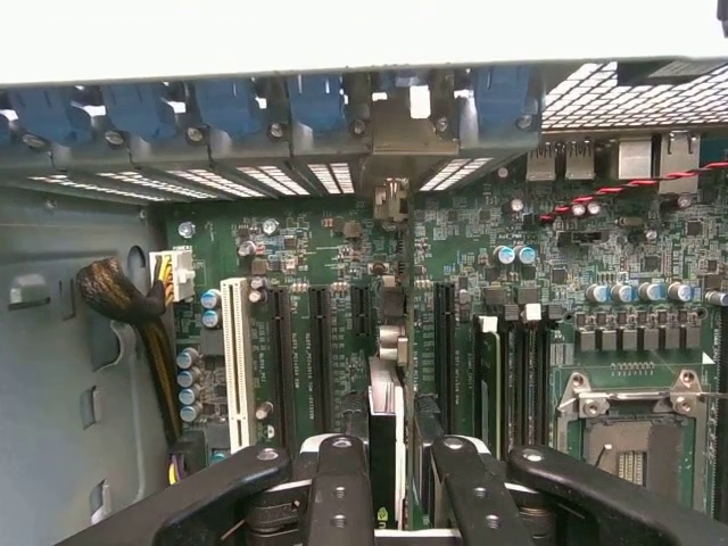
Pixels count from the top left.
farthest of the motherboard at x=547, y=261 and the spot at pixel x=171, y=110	the motherboard at x=547, y=261
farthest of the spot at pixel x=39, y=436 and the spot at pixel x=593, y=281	the spot at pixel x=593, y=281
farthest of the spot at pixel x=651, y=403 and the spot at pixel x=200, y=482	the spot at pixel x=651, y=403
